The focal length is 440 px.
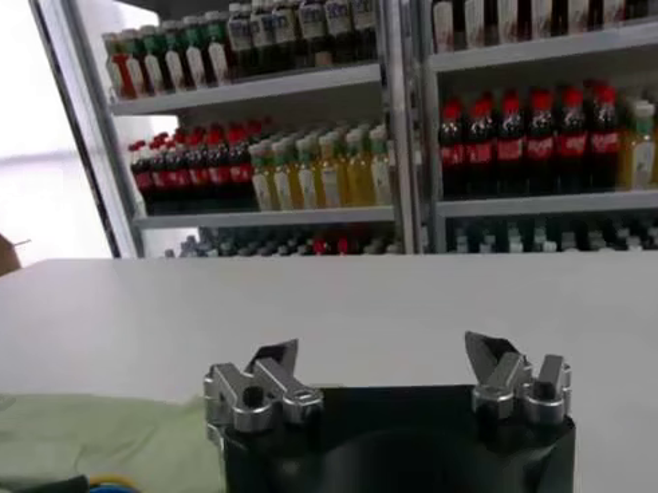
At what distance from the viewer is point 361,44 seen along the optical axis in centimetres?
112.5

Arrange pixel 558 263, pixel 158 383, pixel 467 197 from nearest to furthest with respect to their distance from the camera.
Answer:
pixel 158 383
pixel 558 263
pixel 467 197

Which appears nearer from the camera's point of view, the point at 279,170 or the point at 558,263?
the point at 558,263

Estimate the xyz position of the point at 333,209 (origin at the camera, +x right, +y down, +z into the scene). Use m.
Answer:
(0.014, -0.102, 1.227)

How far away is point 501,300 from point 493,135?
0.691m

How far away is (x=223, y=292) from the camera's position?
628 mm

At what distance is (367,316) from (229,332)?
0.160m

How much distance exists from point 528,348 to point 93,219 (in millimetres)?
2492

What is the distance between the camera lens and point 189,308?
1.967 ft

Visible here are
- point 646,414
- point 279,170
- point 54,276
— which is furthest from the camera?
point 279,170

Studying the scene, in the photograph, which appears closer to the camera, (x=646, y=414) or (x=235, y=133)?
(x=646, y=414)

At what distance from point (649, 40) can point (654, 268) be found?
0.657 metres

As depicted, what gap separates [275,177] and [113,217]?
1.501m

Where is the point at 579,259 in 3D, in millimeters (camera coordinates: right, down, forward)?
(327, 17, 541)

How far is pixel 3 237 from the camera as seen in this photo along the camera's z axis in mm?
2550

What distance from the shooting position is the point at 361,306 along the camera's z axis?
1.728ft

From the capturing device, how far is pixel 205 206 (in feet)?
4.610

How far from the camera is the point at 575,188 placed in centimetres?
100.8

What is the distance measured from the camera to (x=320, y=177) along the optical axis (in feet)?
4.050

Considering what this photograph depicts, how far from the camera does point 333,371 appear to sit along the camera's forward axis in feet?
1.365

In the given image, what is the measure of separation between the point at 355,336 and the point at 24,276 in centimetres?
69.4

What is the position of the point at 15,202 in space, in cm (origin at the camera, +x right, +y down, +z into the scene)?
(-170.0, -23.7, 256.0)

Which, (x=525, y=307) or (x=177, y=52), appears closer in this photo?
(x=525, y=307)
